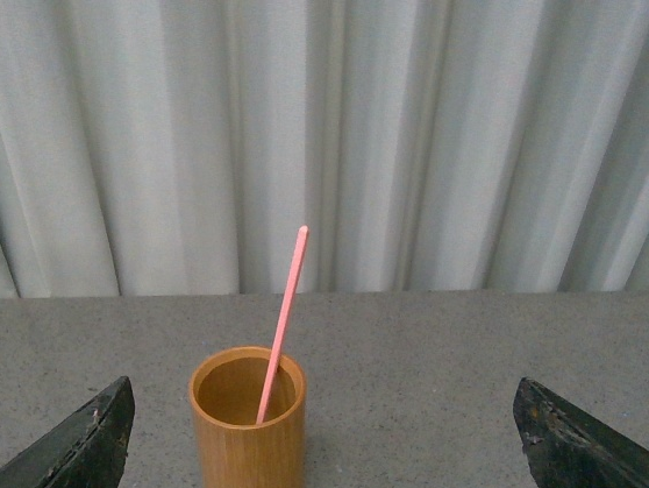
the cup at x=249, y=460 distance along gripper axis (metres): 0.126
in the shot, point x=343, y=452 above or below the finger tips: below
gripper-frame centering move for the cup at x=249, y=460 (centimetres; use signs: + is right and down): -2.6, 17.8
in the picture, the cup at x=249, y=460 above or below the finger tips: below
